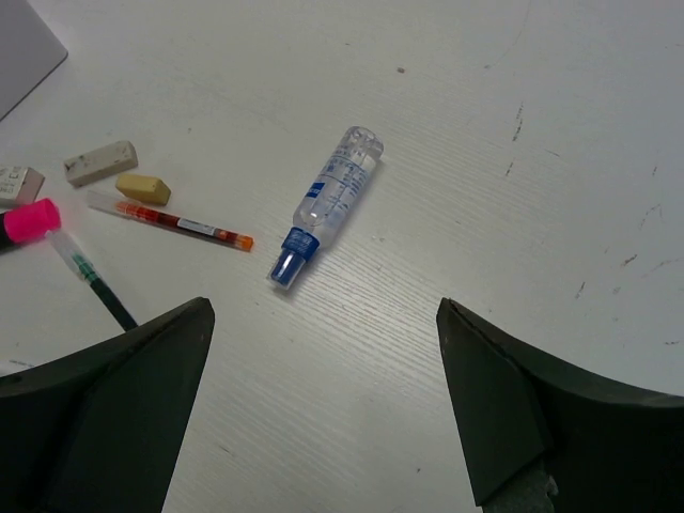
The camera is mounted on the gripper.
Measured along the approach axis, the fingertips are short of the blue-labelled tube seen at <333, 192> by 14.0 centimetres.
